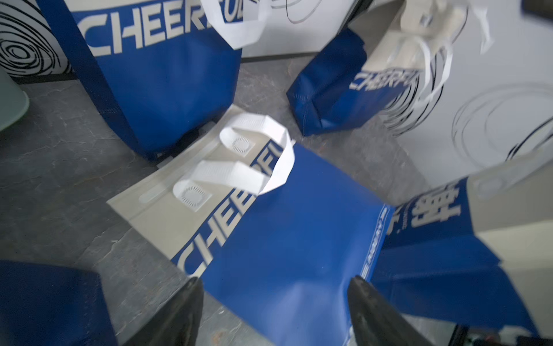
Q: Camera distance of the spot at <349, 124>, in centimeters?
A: 43
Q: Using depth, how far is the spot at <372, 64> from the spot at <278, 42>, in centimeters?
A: 35
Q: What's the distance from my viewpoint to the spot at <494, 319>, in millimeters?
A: 227
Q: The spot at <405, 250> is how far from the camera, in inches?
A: 11
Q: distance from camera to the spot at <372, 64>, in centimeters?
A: 29
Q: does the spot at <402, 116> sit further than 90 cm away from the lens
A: no
